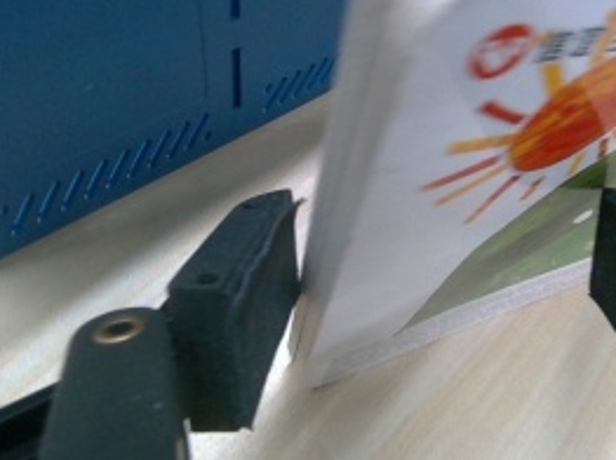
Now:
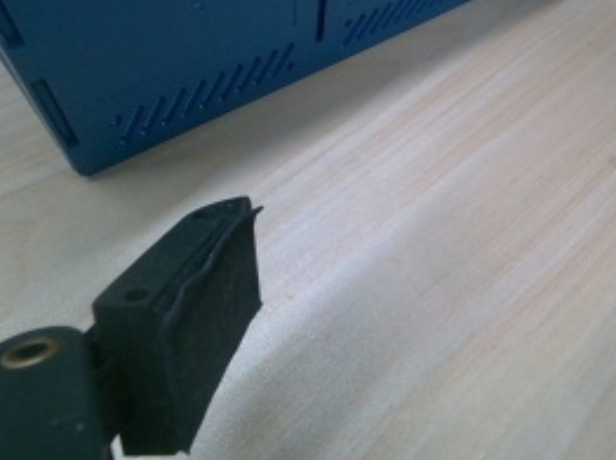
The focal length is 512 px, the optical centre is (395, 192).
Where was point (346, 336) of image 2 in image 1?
[270, 434]
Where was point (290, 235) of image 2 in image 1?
hidden
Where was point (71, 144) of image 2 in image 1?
out of view
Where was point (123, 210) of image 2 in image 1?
[15, 308]
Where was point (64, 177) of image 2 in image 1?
out of view
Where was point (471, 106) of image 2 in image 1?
hidden
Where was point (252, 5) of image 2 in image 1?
[155, 81]
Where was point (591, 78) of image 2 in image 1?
hidden
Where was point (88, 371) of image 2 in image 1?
on the gripper
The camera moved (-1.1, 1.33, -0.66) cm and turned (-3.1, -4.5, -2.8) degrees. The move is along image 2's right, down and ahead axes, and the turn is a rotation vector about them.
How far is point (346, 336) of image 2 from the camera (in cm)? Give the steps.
In image 1: (270, 434)
Lens distortion: small
Corrected for the turn = (270, 434) rotated by (3.1, 4.5, 2.8) degrees = (304, 392)
Disparity in y = 392 - 336 = 56 px
Pixels from centre = 392 - 192 = 200 px
Depth = (focal length × move down - pixels from centre × move ahead) / disparity = (512 × 1.33 - 200 × (-0.66)) / 56 = (680.96 - (-132)) / 56 = 812.96 / 56 = 14.5 cm
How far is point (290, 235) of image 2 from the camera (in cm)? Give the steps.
In image 1: hidden, so can't triangulate
Depth ≈ 15.6 cm
